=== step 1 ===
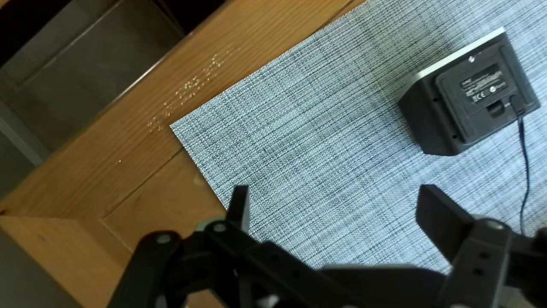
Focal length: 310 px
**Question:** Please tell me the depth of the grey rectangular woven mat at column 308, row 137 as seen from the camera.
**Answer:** ~0.336 meters

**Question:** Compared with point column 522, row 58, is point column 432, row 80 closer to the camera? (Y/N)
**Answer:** Y

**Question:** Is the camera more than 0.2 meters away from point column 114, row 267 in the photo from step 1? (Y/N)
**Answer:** Y

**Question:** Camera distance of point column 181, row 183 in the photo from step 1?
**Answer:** ~0.333 meters

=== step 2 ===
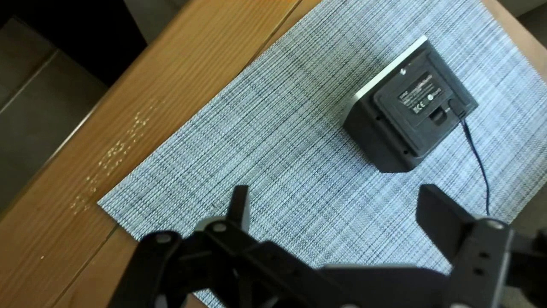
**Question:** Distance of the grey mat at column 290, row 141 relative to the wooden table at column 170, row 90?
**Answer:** ~0.125 meters

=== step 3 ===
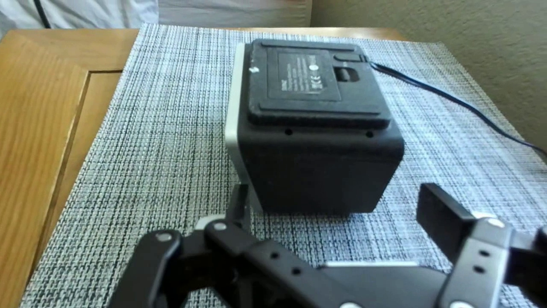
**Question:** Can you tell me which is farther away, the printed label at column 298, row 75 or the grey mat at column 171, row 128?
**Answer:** the grey mat

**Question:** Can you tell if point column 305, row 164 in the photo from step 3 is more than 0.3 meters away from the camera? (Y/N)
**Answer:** N

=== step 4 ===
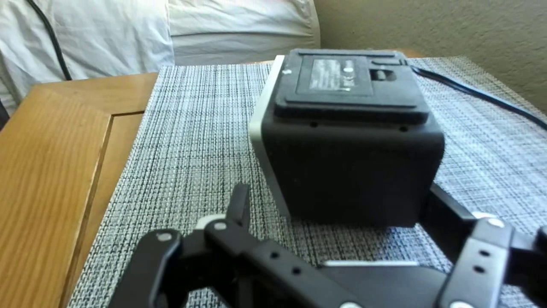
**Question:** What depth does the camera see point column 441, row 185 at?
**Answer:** ~0.192 meters

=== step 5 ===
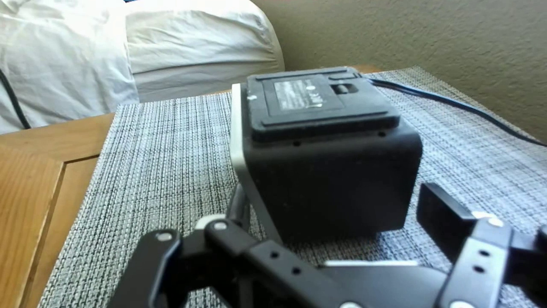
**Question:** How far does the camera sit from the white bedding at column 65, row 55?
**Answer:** ~0.475 meters

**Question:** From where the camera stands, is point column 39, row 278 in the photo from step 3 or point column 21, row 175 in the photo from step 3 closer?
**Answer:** point column 39, row 278 in the photo from step 3

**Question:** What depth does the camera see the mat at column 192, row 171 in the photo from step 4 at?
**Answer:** ~0.198 meters

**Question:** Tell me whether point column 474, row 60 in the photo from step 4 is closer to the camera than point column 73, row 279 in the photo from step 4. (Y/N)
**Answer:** N

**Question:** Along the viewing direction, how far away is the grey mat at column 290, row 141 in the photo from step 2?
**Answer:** ~0.315 meters

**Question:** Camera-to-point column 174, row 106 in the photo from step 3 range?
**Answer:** ~0.233 meters

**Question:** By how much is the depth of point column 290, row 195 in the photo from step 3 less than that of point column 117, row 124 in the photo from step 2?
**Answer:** 0.120 meters

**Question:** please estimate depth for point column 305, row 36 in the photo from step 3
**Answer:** ~0.334 meters

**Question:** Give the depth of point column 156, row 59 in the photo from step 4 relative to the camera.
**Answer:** ~0.510 meters

